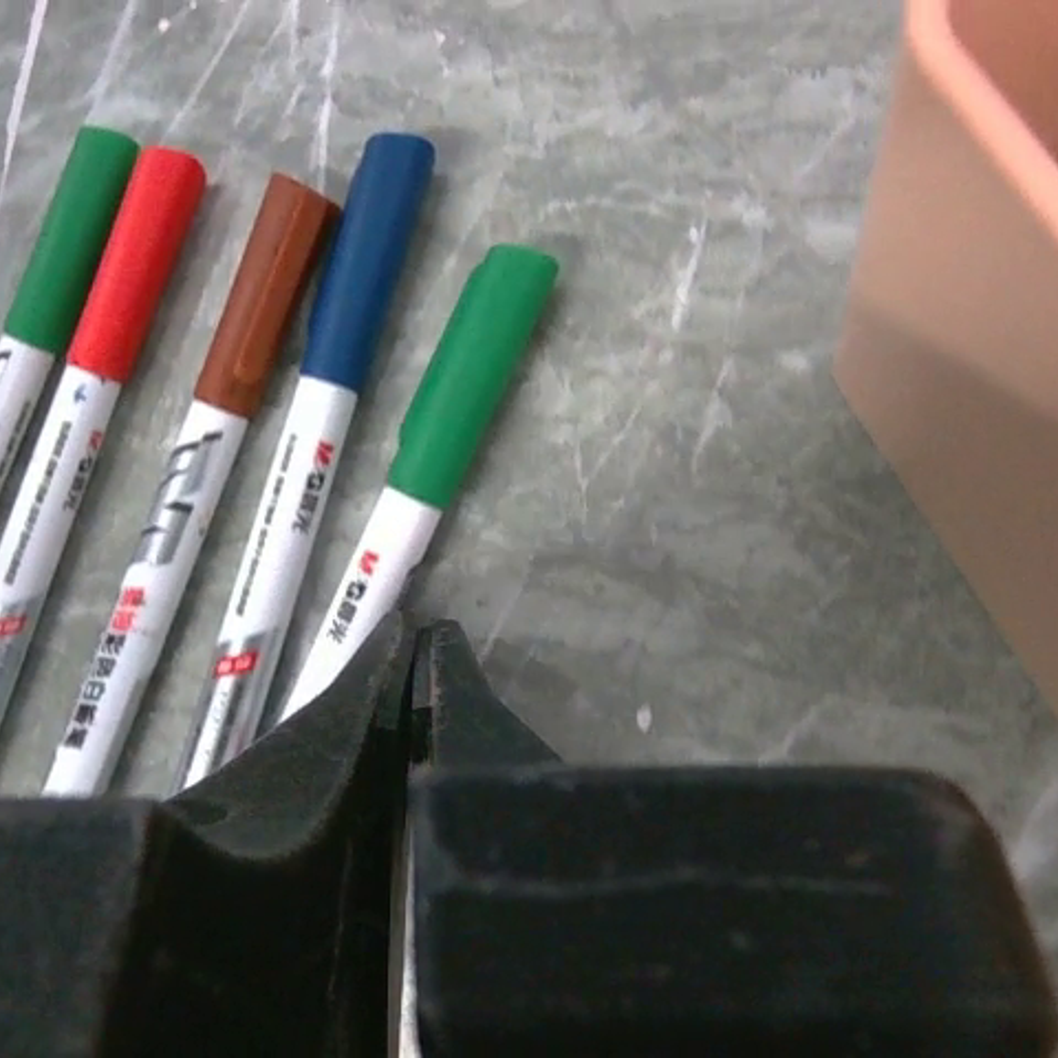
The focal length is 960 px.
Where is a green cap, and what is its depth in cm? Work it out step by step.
Position in the image: (470, 373)
Opposite edges: (411, 497), (527, 247)
Size in pixels = sqrt((527 - 411)**2 + (497 - 247)**2) = 276 px
Actual size ~ 4.2 cm
Distance from the camera = focal length * actual size / size in pixels = 960 * 4.2 / 276 = 14.6 cm
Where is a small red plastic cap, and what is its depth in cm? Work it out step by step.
Position in the image: (164, 177)
Opposite edges: (99, 373), (178, 151)
Size in pixels = sqrt((178 - 99)**2 + (373 - 151)**2) = 236 px
Actual size ~ 4.1 cm
Distance from the camera = focal length * actual size / size in pixels = 960 * 4.1 / 236 = 16.7 cm
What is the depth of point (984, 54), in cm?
6.5
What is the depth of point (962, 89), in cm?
5.6
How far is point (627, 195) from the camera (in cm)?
15.2
